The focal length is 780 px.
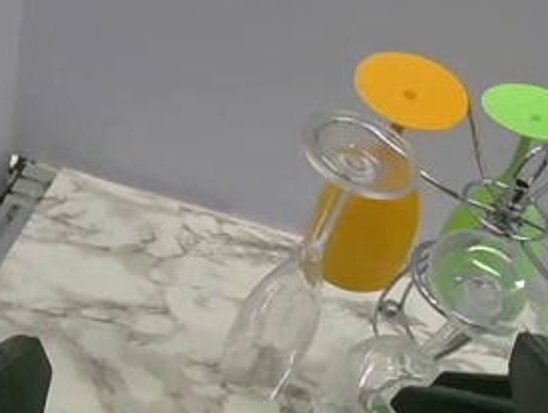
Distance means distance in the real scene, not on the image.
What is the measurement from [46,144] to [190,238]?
0.638 ft

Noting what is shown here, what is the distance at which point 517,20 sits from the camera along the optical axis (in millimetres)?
730

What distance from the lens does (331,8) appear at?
0.75 meters

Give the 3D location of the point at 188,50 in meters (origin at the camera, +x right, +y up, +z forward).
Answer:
(-0.085, 0.154, 0.798)

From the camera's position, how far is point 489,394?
385 mm

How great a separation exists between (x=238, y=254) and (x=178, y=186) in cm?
11.1

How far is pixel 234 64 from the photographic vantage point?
0.80 m

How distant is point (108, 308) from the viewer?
74.5 cm

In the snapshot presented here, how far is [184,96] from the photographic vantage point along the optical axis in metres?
0.83

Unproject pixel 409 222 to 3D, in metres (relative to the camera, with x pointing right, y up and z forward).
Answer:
(0.094, -0.011, 0.536)

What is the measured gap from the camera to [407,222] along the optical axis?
1.756 feet

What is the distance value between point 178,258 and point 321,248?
293mm

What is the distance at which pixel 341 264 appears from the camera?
1.864 ft

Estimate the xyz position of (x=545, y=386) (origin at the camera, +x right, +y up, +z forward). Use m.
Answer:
(0.045, -0.030, 0.127)

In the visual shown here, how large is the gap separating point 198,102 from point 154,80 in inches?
1.95

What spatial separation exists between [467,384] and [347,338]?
40.8 cm

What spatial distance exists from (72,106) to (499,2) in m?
0.45

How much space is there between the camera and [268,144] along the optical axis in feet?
2.79
